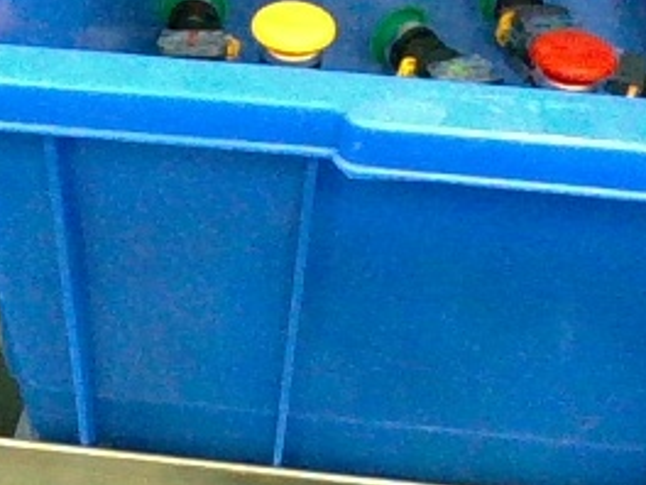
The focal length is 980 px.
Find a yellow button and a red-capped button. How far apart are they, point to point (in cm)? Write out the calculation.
Yellow button: at (297, 28), depth ≈ 52.4 cm
Red-capped button: at (573, 57), depth ≈ 53.1 cm
Offset in the image plane ≈ 15.2 cm
Depth offset = 53.1 - 52.4 = 0.7 cm
Total distance = sqrt(offset in the image plane^2 + depth offset^2) = sqrt(15.2^2 + 0.7^2) = 15.2 cm
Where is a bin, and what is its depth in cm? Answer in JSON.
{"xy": [346, 265], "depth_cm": 26.7}
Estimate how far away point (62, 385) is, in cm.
31.9
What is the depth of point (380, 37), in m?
0.570
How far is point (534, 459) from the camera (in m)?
0.321
